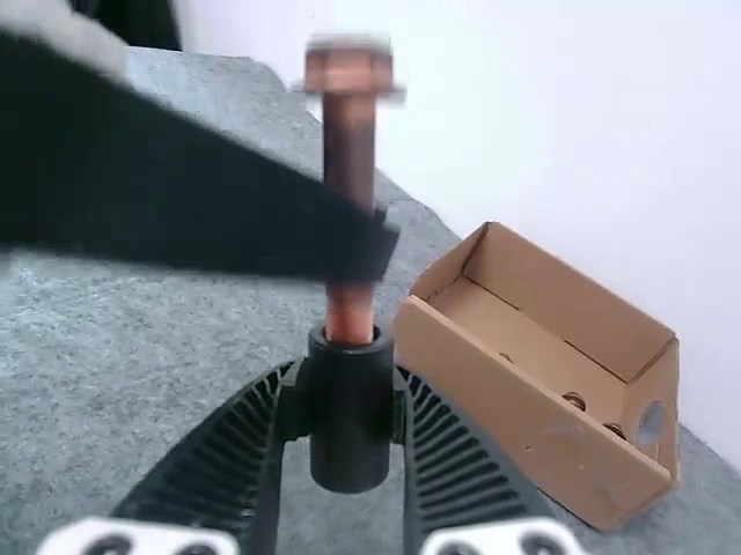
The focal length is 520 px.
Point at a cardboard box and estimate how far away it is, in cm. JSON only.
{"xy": [511, 332], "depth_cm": 47.0}
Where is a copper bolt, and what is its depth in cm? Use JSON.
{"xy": [351, 72], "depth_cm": 9.7}
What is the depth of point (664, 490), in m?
0.300
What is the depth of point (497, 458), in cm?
9.3
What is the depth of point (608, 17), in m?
0.440
